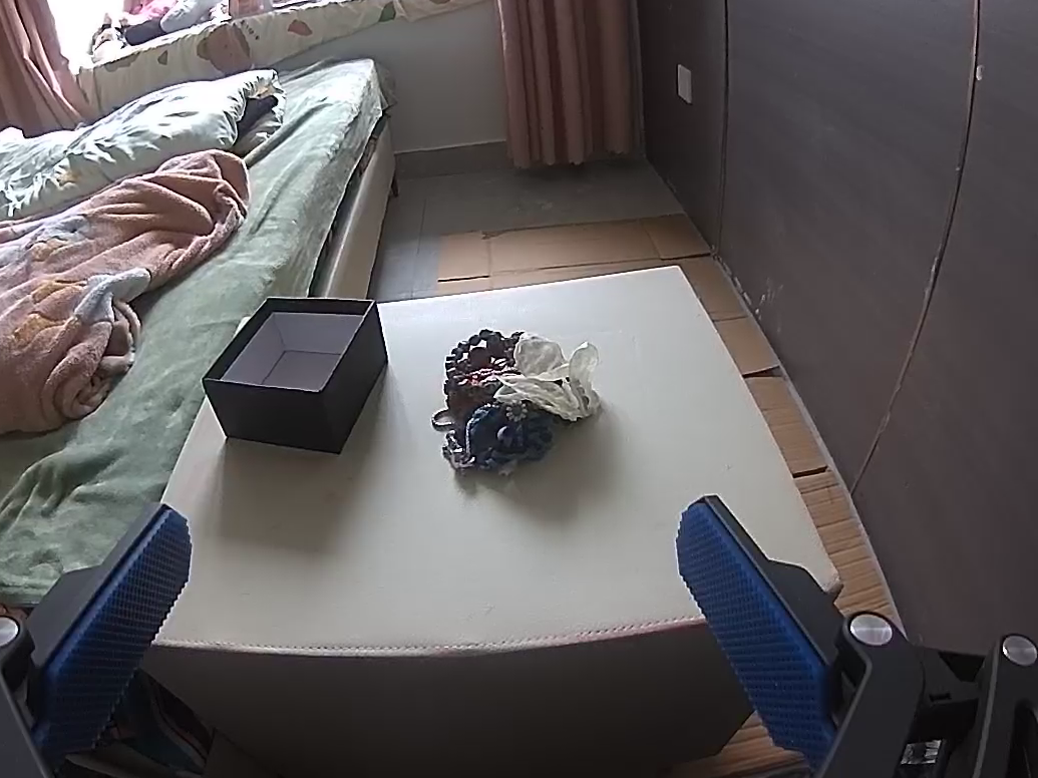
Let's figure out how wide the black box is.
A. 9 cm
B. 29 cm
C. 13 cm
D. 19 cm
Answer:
C.
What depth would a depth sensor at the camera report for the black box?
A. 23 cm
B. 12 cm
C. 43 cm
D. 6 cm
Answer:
C.
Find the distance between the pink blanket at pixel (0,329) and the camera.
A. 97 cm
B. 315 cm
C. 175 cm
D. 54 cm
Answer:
D.
